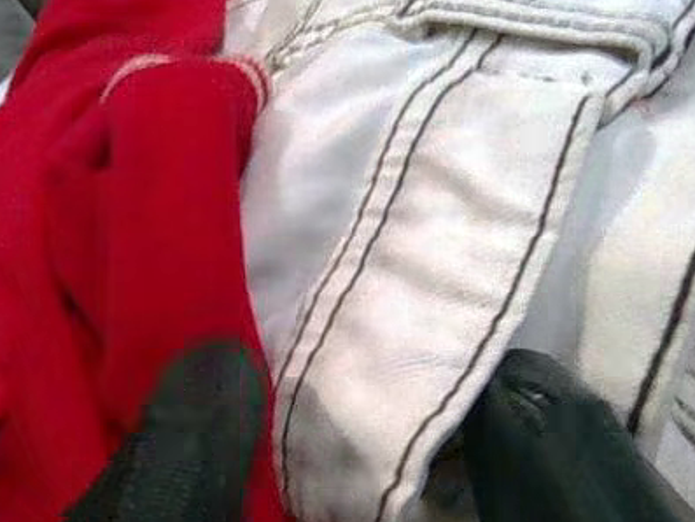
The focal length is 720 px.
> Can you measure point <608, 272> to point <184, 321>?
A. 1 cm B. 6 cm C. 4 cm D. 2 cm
B
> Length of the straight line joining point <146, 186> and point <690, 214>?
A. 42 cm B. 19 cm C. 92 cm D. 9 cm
D
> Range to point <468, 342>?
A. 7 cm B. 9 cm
B
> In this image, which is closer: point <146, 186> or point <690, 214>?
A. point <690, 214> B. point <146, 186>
A
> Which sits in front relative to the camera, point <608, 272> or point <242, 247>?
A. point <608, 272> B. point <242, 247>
A
